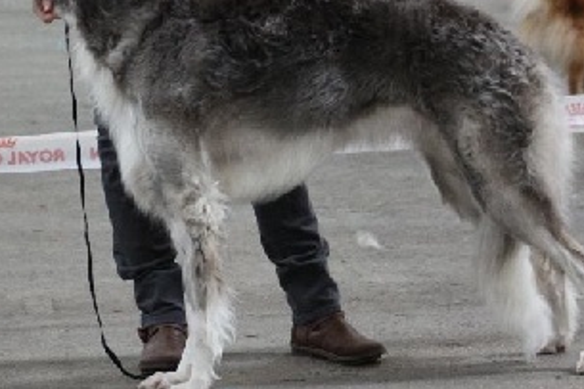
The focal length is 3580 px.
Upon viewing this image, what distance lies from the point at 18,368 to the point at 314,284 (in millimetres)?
886

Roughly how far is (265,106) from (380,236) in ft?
11.6

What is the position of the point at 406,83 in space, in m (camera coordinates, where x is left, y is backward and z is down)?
(-0.31, -9.50, -0.30)

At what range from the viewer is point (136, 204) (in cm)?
966

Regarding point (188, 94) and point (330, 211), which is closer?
point (188, 94)

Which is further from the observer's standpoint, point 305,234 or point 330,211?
point 330,211

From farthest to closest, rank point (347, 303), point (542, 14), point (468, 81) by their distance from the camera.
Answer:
point (542, 14), point (347, 303), point (468, 81)

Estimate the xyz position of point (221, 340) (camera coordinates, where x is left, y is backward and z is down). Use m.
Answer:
(0.19, -9.55, 0.39)

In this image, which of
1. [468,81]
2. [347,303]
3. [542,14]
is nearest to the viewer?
[468,81]

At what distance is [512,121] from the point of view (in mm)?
9533

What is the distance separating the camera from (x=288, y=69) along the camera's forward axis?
374 inches

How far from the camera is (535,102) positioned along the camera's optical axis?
959cm

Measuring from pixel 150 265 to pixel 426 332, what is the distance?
94 centimetres

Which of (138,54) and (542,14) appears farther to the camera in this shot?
(542,14)

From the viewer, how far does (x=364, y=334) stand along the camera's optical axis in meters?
10.8

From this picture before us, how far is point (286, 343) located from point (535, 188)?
4.12ft

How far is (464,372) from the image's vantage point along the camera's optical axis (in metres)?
9.94

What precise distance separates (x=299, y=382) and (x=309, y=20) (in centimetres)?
107

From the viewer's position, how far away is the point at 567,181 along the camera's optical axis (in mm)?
9887

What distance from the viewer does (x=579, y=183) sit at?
14.3 metres

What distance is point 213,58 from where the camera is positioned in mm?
9469

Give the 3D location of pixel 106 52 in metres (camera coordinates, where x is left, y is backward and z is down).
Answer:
(0.50, -9.55, -0.38)

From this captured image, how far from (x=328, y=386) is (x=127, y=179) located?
0.82m
